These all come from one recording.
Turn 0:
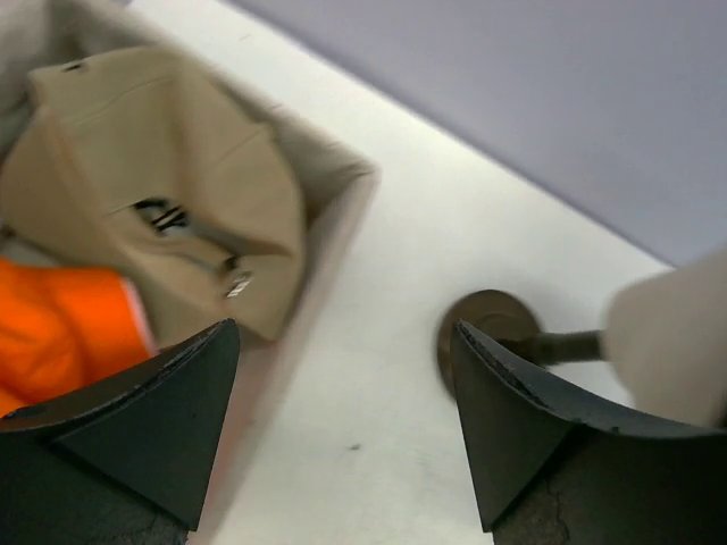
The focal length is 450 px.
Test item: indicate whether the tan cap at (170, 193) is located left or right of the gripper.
Left, no doubt.

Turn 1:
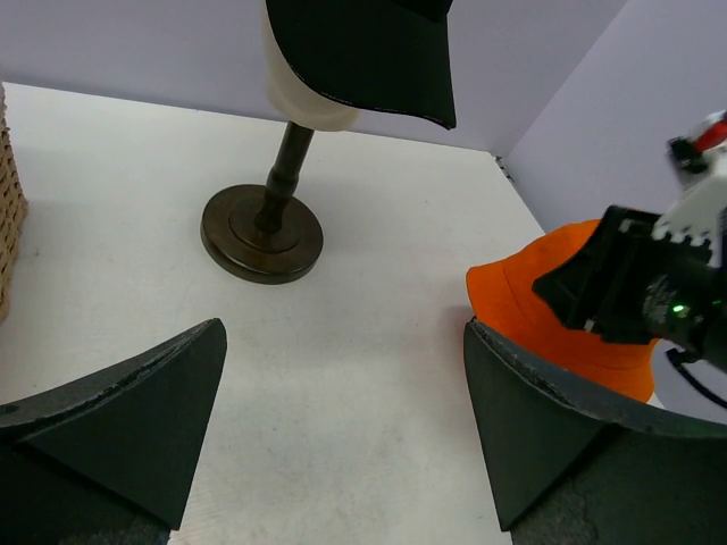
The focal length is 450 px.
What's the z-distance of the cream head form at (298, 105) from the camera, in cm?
Around 32.5 cm.

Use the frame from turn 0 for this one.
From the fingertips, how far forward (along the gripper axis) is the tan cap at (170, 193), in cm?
That'd be 17.1 cm.

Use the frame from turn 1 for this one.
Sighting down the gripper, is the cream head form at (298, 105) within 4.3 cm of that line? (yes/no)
no

